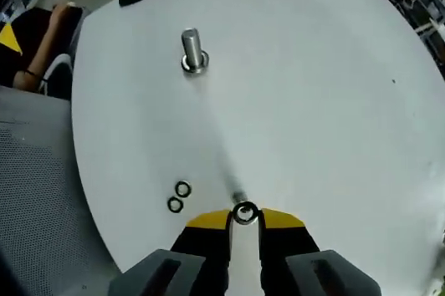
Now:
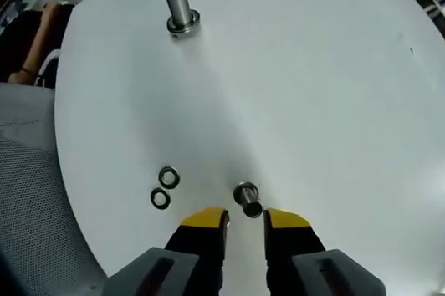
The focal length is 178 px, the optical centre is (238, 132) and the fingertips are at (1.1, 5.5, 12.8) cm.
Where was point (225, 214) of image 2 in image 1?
[230, 216]
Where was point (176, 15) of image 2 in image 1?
[189, 58]
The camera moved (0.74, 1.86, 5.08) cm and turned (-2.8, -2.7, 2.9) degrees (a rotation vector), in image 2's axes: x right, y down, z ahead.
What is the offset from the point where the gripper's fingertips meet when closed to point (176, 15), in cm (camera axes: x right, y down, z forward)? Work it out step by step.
In image 1: (189, 58)
Lens distortion: too large to triangulate
Estimated depth ~ 13.3 cm
Right of the camera ~ -5.9 cm
Down from the camera ~ -11.1 cm
Offset = (right, down, depth) - fingertips = (-5.9, -11.1, 13.3) - (1.1, 5.5, 12.8) = (-7.0, -16.6, 0.5) cm
If I closed now, would that point be between the fingertips? no
